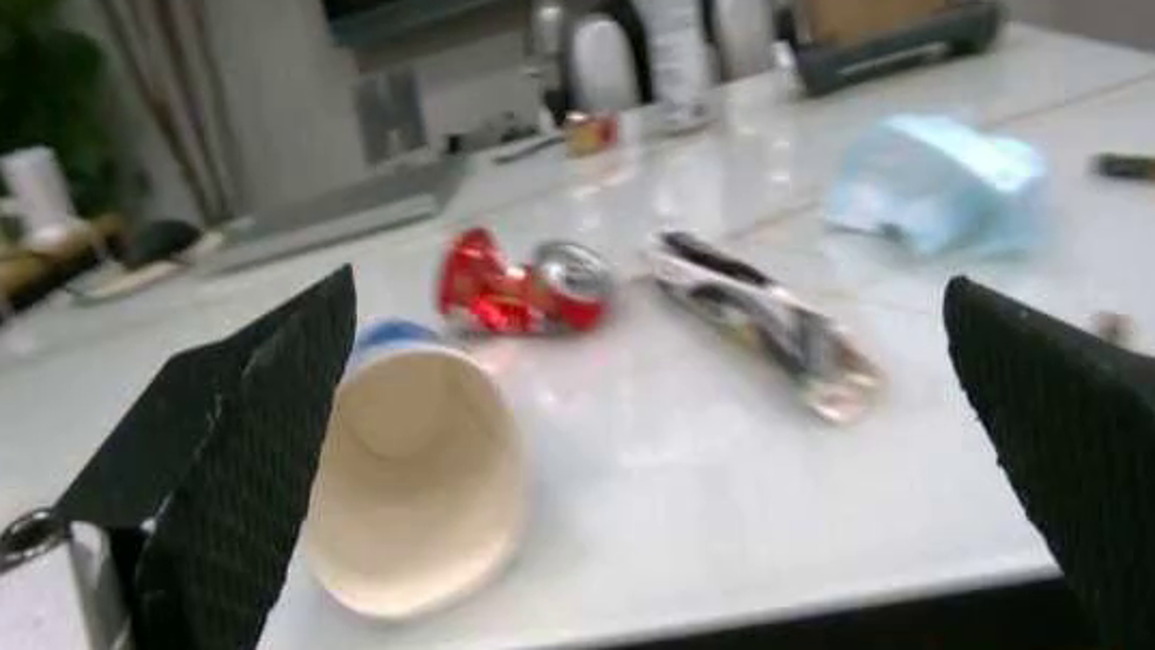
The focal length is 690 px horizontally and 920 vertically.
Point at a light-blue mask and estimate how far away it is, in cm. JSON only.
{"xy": [938, 181], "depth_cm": 38.9}
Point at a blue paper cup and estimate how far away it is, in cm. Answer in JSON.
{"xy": [422, 483], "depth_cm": 35.0}
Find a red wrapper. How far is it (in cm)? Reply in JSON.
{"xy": [506, 280], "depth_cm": 46.7}
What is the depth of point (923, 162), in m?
0.395
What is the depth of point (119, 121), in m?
2.788
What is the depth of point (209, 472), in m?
0.078
